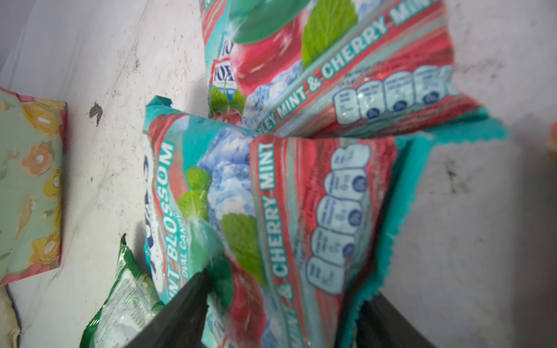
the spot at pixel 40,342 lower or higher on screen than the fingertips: Lower
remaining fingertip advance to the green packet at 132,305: 23 millimetres
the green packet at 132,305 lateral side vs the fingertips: Left
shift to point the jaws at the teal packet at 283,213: Right 2 millimetres; up 49 millimetres
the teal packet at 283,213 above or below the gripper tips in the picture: Above
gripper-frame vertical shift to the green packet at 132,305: Down 59 millimetres
